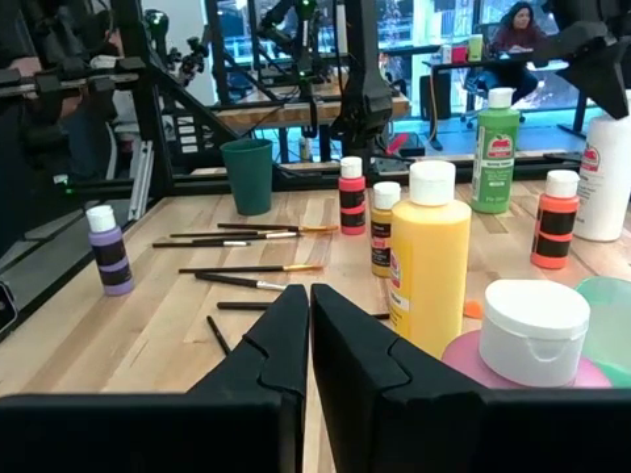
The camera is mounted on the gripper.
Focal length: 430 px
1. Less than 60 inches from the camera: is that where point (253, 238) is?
yes
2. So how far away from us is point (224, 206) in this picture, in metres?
0.711 metres
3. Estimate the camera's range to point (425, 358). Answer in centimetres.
7.1 centimetres
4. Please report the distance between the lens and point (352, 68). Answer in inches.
27.1 inches
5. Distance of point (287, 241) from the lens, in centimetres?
57.5 centimetres
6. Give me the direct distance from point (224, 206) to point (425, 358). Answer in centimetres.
66.7 centimetres
